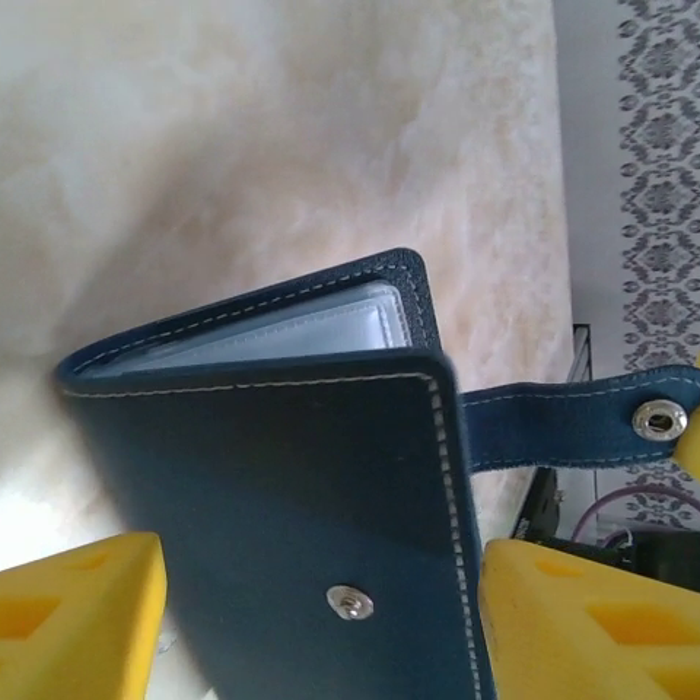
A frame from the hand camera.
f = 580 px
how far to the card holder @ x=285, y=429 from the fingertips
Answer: 23 mm
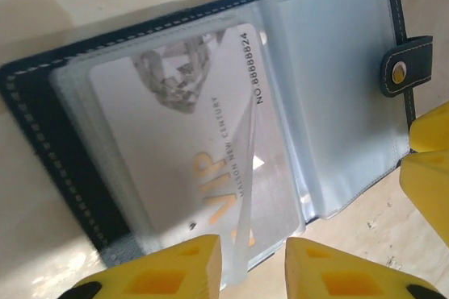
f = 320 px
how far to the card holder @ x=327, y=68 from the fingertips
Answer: 77 mm
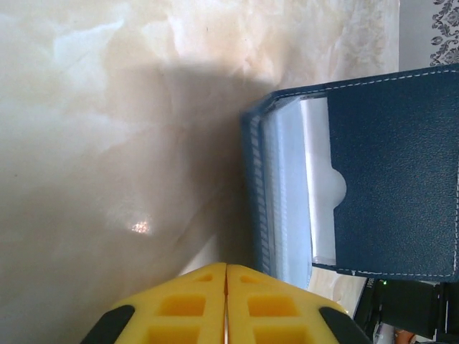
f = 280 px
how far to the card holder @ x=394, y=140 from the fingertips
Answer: 88 mm
